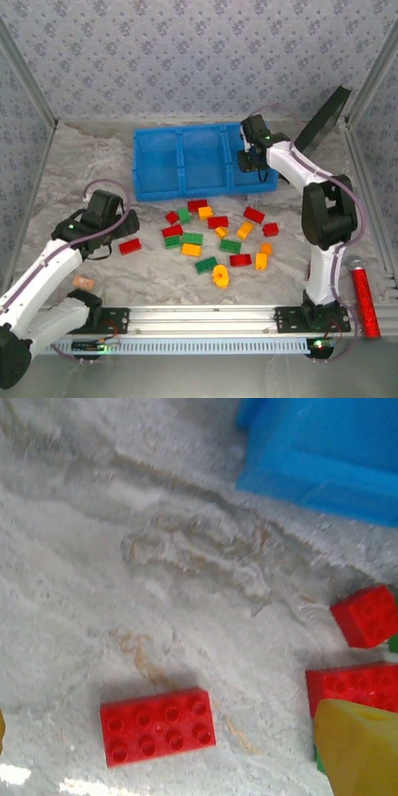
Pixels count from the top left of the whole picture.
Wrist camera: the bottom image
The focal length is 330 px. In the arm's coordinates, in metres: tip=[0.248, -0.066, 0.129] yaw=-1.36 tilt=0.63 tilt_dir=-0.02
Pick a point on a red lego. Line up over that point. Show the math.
Red lego: at (157, 725)
Going straight down, the gripper lands at: (128, 682)
Gap right in the image ≈ 0.016 m
Gap up in the image ≈ -0.023 m
Image right, in the arm's axes = (cos(yaw), sin(yaw)) = (cos(-1.36), sin(-1.36)) = (0.209, -0.978)
Image up, in the arm's axes = (-sin(yaw), cos(yaw)) = (0.978, 0.209)
Move = gap right · image right + gap up · image up = 0.016 · (0.209, -0.978) + (-0.023) · (0.978, 0.209) = (-0.019, -0.020) m
Target = tip + move = (0.248, -0.066) + (-0.019, -0.020) = (0.229, -0.086) m
Distance to move = √((-0.019)² + (-0.020)²) = 0.028 m
Lined up before moving (within 0.02 m)? 0.028 ≥ 0.02, so no
